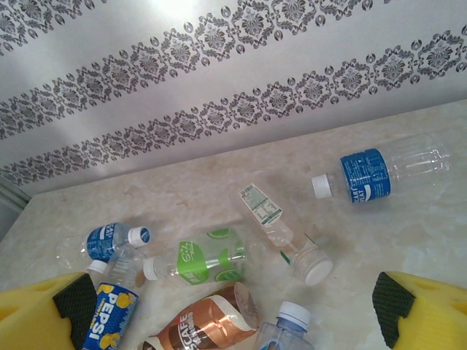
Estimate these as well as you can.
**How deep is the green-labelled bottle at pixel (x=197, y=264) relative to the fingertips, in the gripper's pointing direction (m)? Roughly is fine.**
0.21 metres.

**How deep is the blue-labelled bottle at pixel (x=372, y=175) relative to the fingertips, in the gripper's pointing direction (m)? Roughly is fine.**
0.24 metres.

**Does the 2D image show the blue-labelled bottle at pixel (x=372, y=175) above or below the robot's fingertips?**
In the 2D image, the blue-labelled bottle at pixel (x=372, y=175) is above the robot's fingertips.

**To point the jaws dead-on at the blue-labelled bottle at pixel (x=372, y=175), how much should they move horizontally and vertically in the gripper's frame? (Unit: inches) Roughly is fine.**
To line the gripper up with the blue-labelled bottle at pixel (x=372, y=175) in its own frame, it should move 6 inches to the right and 3 inches down.

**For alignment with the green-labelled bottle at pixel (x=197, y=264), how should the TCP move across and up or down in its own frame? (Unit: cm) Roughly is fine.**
It's 4 centimetres to the left and 18 centimetres down.

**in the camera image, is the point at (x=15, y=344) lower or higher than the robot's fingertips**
In the camera image, the point at (x=15, y=344) appears lower than the robot's fingertips.

